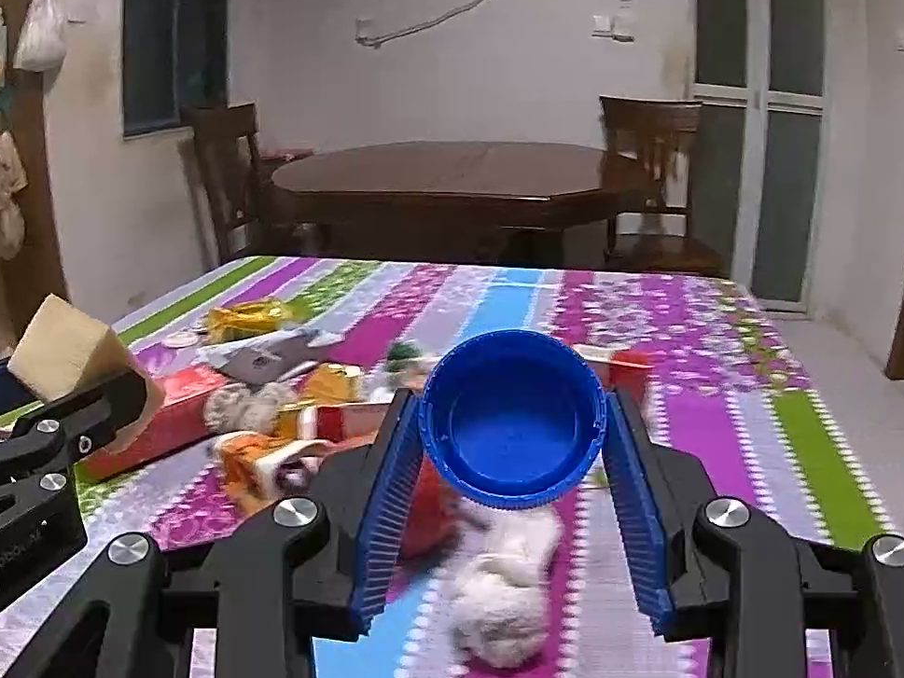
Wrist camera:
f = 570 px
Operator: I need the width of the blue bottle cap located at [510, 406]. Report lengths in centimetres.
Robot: 3.9 cm
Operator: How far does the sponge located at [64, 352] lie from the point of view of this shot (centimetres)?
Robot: 11.8 cm
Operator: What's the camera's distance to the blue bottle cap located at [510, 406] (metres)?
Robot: 0.123 m
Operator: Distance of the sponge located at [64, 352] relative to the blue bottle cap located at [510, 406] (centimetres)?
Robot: 12.1 cm
